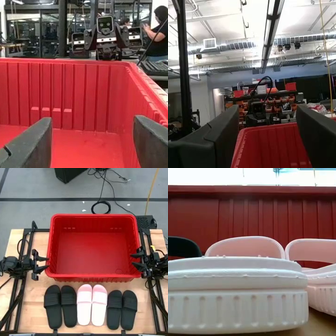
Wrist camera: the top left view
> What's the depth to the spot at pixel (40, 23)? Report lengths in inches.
Looks like 225.2 inches.
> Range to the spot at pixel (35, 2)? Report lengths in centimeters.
Maybe 578.5 centimeters.
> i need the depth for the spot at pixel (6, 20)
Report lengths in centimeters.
It's about 571.1 centimeters away.
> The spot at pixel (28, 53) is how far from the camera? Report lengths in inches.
I'd say 231.9 inches.
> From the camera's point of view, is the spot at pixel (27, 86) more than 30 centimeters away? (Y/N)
Y
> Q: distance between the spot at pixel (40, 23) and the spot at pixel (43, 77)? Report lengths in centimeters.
I get 541.2 centimeters.
